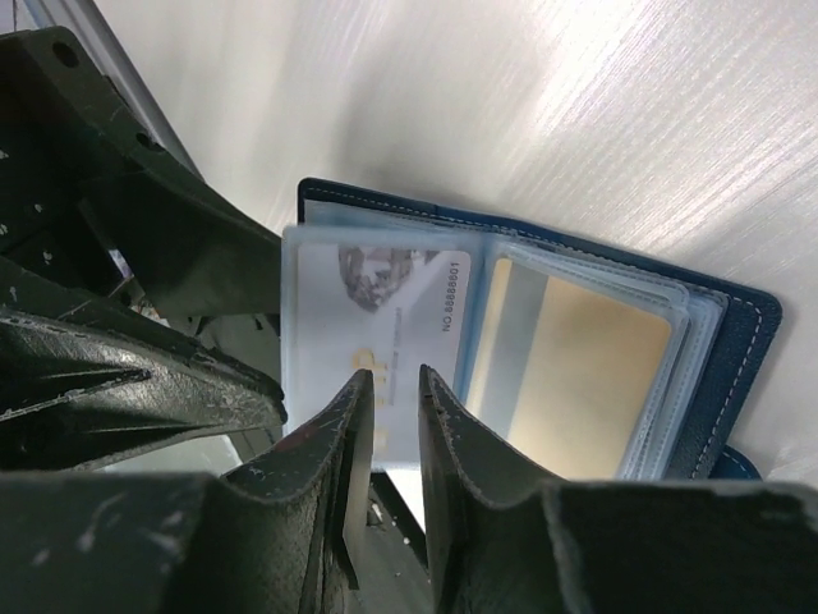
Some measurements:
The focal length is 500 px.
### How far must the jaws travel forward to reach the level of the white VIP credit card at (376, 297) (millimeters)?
The white VIP credit card at (376, 297) is 25 millimeters ahead.

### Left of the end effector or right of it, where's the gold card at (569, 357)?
I'm going with right.

